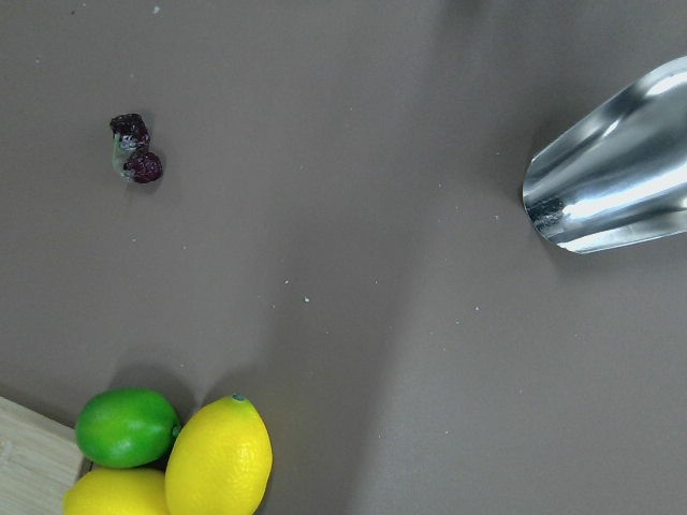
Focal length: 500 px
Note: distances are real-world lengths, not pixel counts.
Between point [394, 96] and point [276, 474], the distance is 281 millimeters.
The camera sees point [605, 146] at a depth of 304 millimeters.
The distance separating point [357, 442] and point [612, 457] is roughly 166 millimeters.
The distance between the camera and point [415, 480] comes out to 340 millimeters.
The camera sees point [276, 474] at a depth of 356 millimeters.
